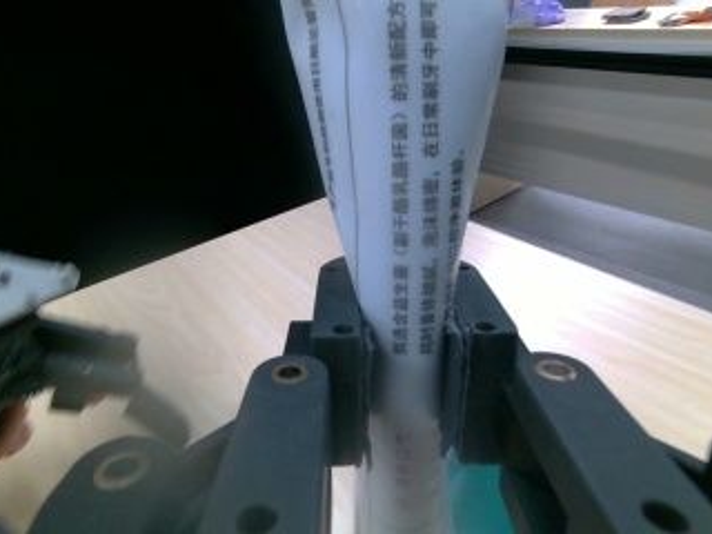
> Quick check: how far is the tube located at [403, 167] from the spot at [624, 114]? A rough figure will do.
I get 160 centimetres.
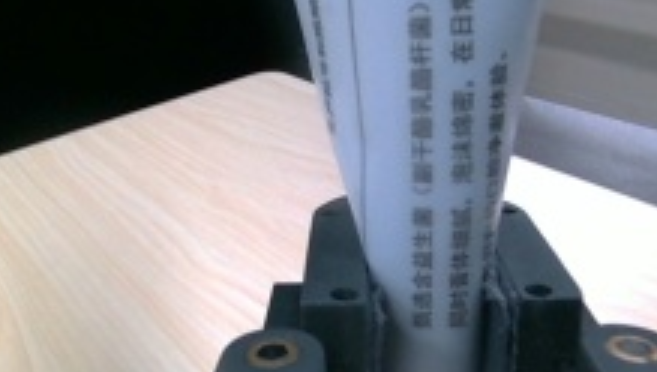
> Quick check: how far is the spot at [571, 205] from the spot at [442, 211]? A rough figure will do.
I get 37 centimetres.
